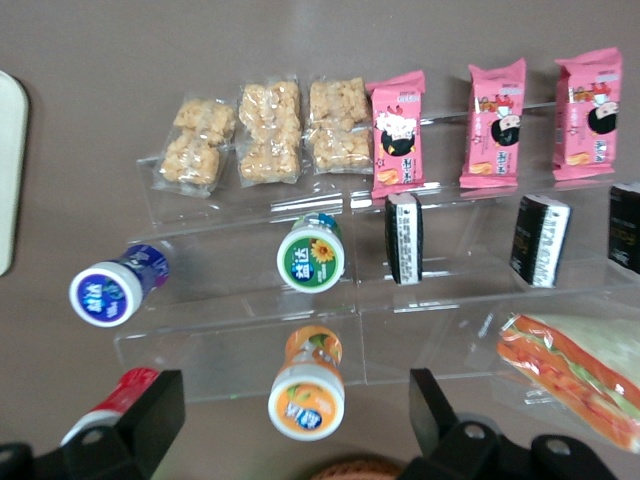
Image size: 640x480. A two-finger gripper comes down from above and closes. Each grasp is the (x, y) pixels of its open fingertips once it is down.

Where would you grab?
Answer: [[271, 240], [354, 262]]

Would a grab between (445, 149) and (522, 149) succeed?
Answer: Yes

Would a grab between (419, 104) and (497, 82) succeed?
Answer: No

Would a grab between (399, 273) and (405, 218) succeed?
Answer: No

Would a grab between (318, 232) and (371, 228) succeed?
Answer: No

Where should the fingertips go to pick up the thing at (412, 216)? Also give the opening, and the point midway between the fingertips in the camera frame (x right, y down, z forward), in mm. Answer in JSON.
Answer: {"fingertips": [[375, 238], [428, 234]], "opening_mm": 51, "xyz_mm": [73, -4, 368]}

